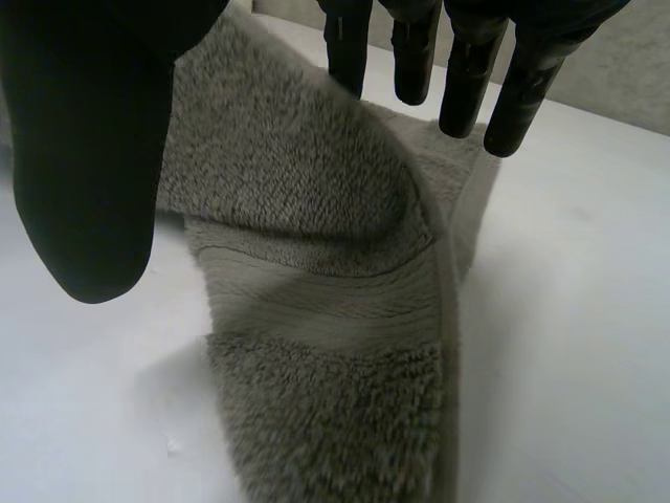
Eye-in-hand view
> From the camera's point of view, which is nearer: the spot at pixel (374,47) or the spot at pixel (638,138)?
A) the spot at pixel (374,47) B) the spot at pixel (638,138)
B
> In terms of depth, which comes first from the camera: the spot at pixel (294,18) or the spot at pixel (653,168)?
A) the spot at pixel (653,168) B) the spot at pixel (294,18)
A
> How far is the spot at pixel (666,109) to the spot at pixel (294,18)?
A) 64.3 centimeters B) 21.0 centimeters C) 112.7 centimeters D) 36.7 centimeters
A
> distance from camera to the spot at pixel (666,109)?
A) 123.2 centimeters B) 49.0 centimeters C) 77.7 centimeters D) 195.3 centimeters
B
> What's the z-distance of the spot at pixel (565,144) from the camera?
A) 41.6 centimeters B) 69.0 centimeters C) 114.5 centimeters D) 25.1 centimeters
A
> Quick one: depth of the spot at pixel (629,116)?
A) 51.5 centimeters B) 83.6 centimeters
A
